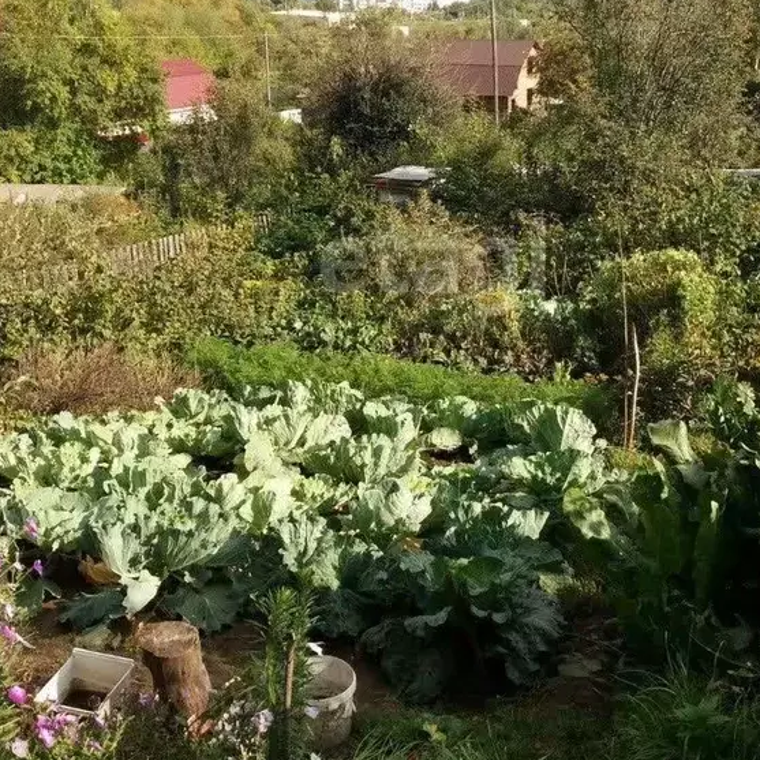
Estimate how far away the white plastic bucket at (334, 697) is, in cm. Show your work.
Opposite edges: (328, 655), (328, 749)
True size ≈ 35.0 cm
Size in pixels = 749 - 655 = 94 px
Focal length ≈ 1150 px
Depth = focal length * true size / size in pixels = 1150 * 35.0 / 94 = 428.2 cm
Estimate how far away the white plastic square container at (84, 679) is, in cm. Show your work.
Opposite edges: (34, 701), (134, 661)
True size ≈ 41.4 cm
Size in pixels = sqrt((134 - 34)^2 + (701 - 661)^2) = 108 px
Depth = focal length * true size / size in pixels = 1150 * 41.4 / 108 = 440.8 cm
